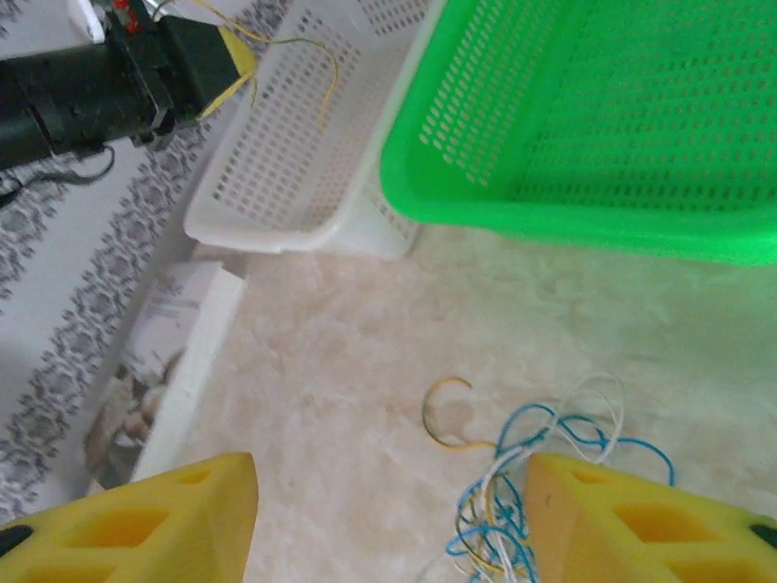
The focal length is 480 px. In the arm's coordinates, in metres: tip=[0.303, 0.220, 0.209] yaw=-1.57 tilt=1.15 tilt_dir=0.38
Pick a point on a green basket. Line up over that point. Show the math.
Green basket: at (597, 122)
Where the gripper would land: (657, 544)
Error right in the picture ≈ 0.038 m, after correcting for the viewing angle (in raw pixels, the point is left of the landing spot)
Error up in the picture ≈ 0.260 m
Picture right, in the arm's axes = (cos(yaw), sin(yaw)) = (cos(-1.57), sin(-1.57)) = (0.001, -1.000)
Picture up, in the arm's axes = (-sin(yaw), cos(yaw)) = (1.000, 0.001)
Move = error right · picture right + error up · picture up = 0.038 · (0.001, -1.000) + 0.260 · (1.000, 0.001) = (0.260, -0.038) m
Goal = tip + move = (0.303, 0.220) + (0.260, -0.038) = (0.563, 0.182) m
Distance to move = √(0.260² + (-0.038)²) = 0.263 m
Lined up before the move (within 0.02 m)? 0.263 ≥ 0.02, so no
